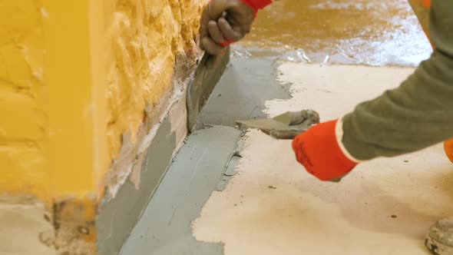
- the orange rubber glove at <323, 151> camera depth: 5 feet.
